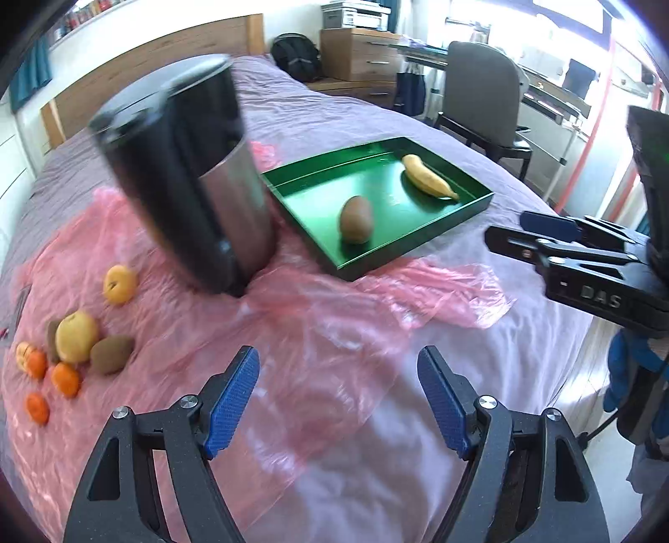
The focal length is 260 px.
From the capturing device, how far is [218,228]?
0.668ft

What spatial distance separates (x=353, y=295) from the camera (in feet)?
0.78

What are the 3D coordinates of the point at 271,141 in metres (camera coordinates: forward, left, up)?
(0.469, 0.133, 0.294)

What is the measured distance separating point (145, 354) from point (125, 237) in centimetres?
21.9

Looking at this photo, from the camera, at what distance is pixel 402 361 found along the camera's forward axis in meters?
0.21

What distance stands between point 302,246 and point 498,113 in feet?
3.52

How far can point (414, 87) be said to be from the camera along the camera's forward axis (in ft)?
4.31

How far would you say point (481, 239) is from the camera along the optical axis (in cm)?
30.8

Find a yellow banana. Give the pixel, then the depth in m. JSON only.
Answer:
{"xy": [429, 181], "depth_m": 0.348}

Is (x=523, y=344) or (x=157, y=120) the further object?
(x=523, y=344)

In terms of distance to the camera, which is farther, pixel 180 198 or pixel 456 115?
pixel 456 115

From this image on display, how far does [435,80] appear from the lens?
1350mm

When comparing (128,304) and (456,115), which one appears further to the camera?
(456,115)

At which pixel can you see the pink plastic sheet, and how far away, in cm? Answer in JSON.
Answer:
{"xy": [314, 326], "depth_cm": 22.2}

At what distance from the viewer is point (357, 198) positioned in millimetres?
308

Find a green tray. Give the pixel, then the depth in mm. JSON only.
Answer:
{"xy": [397, 208], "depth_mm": 349}

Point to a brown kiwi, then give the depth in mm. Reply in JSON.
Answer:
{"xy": [356, 219], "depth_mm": 286}

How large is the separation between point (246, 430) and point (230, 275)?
129mm

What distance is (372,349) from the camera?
8.56 inches

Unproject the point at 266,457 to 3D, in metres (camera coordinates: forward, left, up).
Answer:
(0.168, 0.056, -0.141)

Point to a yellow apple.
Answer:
(76,336)

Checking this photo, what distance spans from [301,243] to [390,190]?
172 mm
